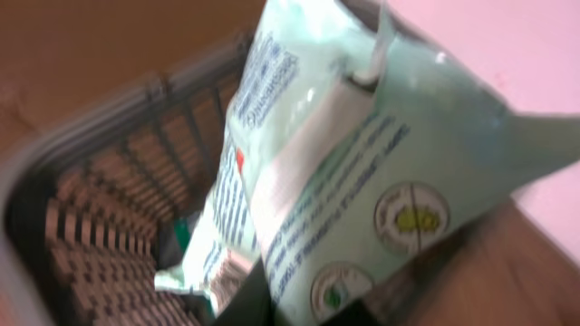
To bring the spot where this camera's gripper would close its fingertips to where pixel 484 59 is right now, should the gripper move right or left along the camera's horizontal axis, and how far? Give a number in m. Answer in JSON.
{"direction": "right", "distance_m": 0.285}

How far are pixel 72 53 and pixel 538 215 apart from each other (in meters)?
0.912

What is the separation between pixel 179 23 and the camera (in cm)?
58.8

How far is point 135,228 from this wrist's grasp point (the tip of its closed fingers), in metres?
0.369

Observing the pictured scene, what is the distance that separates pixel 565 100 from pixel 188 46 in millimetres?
603

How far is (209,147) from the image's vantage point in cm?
42.2

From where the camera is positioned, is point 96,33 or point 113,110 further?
point 96,33

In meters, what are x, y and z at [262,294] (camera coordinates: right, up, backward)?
(-0.007, -0.030, -0.067)

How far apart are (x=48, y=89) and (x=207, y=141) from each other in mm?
321

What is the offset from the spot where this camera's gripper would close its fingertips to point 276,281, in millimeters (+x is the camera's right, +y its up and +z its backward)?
(-3, 5, 24)

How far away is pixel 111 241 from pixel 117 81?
30.8 cm

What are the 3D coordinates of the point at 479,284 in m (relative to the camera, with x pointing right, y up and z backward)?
(0.327, -0.211, -0.508)

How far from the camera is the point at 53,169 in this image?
0.283 m

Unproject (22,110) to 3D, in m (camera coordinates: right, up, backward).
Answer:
(-0.440, 0.087, -0.473)

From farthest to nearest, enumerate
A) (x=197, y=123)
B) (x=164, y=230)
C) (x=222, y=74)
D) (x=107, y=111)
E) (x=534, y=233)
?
(x=534, y=233) > (x=164, y=230) > (x=197, y=123) > (x=222, y=74) > (x=107, y=111)

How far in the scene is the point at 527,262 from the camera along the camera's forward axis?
1.758ft

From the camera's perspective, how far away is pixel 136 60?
538 millimetres

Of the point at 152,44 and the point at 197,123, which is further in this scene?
the point at 152,44

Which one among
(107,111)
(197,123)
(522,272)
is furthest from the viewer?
(522,272)

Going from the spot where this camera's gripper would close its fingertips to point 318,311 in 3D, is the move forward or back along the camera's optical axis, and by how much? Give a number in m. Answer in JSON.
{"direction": "back", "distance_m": 0.035}

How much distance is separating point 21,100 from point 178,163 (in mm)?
320

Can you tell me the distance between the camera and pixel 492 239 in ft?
1.798

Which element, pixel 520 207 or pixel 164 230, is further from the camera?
pixel 520 207

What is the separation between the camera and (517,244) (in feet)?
1.800

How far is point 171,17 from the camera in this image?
1.941 ft

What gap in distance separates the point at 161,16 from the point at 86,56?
162 mm

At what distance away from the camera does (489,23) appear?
1.323 ft
